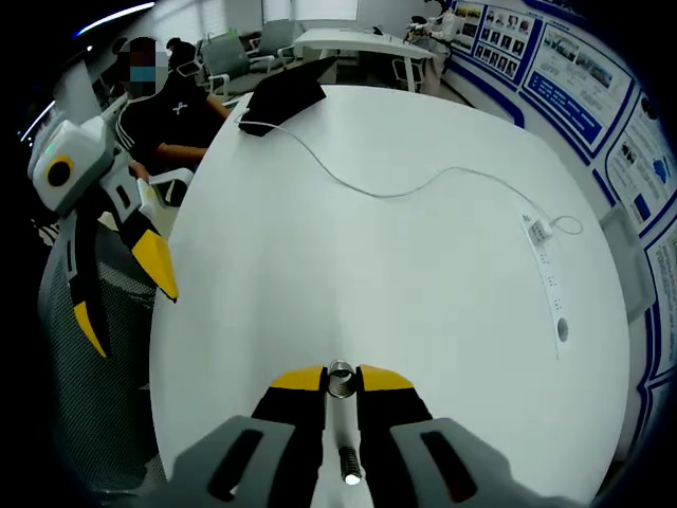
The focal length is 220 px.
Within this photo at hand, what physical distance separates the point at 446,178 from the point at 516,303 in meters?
0.225

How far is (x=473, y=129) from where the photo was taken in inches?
17.03

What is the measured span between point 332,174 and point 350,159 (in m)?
0.047

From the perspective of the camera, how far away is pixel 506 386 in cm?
18.5

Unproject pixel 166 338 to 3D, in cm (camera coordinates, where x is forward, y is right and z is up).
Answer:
(19.1, -20.7, -9.0)

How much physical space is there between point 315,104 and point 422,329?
0.500 metres

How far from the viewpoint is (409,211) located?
0.285m

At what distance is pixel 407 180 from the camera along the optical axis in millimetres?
312

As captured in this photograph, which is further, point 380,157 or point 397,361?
point 380,157

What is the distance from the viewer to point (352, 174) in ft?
1.016

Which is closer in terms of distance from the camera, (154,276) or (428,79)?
(154,276)

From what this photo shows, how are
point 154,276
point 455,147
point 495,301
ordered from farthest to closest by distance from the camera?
point 455,147 → point 495,301 → point 154,276

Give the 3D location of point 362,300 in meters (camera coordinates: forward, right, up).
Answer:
(0.229, 0.021, -0.040)

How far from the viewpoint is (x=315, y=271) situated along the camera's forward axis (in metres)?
0.240

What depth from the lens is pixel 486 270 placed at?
9.95 inches

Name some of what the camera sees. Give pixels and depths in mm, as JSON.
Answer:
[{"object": "spring", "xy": [340, 378], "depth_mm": 114}]

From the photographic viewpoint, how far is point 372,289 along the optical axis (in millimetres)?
235

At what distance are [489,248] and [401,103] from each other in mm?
430
